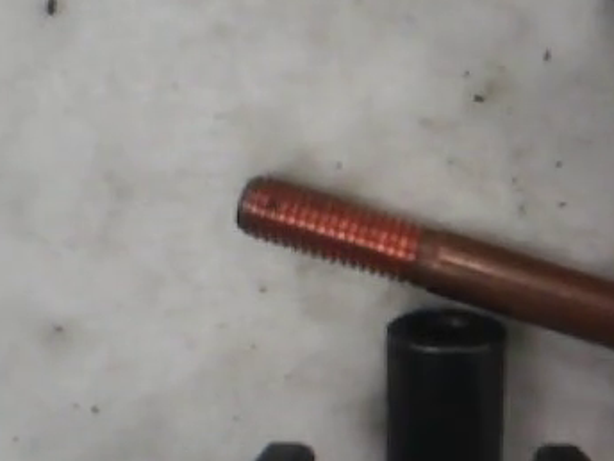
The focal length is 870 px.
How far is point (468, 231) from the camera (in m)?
0.132
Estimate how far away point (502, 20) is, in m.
0.124
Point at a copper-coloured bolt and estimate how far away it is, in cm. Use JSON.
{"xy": [516, 290], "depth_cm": 12.4}
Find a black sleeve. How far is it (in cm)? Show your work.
Position in the image: (445, 433)
Edge pixels: (386, 435), (502, 435)
Apparent span = 502 − 386 = 116 px
Real span ≈ 1.7 cm
Depth = focal length × real span ÷ apparent span = 870 × 1.7 ÷ 116 = 12.8 cm
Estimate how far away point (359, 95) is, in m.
0.127
